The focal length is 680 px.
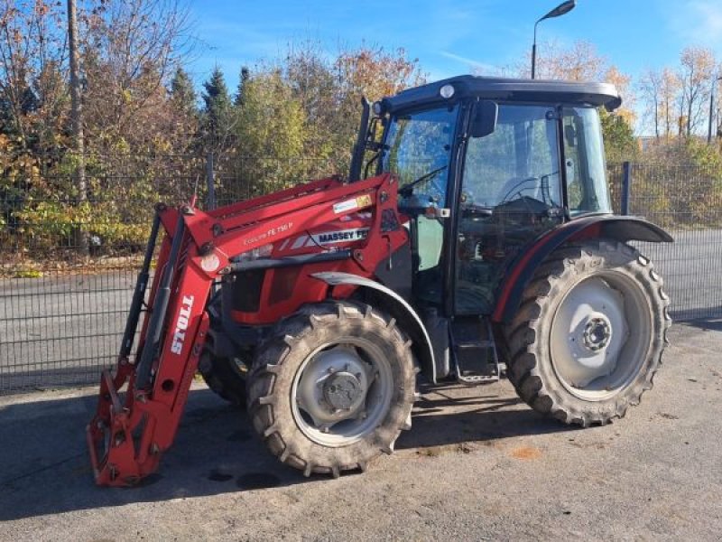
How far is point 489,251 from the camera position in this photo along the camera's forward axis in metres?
5.03

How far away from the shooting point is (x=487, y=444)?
15.4ft

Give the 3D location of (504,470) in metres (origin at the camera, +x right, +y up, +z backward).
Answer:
(0.91, -1.26, -4.28)

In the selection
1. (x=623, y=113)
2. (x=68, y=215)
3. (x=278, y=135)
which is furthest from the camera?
(x=623, y=113)

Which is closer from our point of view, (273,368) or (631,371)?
(273,368)

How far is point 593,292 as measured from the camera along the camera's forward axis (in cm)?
515

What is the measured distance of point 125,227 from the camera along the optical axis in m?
6.53

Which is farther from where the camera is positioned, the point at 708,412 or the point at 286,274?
the point at 708,412

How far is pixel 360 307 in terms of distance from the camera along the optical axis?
13.6 ft

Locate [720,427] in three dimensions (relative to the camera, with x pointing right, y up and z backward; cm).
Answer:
(265, -116, -500)

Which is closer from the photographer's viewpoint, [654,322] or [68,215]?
[654,322]

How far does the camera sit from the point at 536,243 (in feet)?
16.2

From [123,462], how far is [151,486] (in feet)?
0.82

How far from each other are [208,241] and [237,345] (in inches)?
33.5

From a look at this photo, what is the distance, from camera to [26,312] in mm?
7137

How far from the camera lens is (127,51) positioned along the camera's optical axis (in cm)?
1684

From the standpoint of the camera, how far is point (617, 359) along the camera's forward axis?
208 inches

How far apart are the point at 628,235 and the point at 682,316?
409 centimetres

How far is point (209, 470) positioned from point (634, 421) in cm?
314

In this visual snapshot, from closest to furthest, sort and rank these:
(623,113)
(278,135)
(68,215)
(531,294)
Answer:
1. (531,294)
2. (68,215)
3. (278,135)
4. (623,113)

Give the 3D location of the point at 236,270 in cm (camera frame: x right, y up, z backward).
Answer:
(-77, 0, -418)

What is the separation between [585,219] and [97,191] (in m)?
4.79

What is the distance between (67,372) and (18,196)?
5.64 feet
